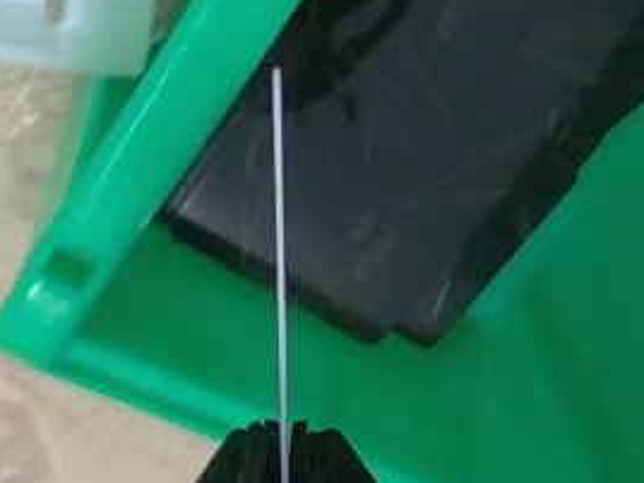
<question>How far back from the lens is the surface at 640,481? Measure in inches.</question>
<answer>~7 inches</answer>
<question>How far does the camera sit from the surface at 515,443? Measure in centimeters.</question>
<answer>~22 centimeters</answer>
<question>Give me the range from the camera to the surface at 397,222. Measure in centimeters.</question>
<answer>~22 centimeters</answer>
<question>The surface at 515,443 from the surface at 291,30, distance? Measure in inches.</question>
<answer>~4 inches</answer>
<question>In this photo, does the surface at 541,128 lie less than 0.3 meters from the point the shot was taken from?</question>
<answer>Yes</answer>
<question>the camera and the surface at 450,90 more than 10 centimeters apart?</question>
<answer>Yes</answer>
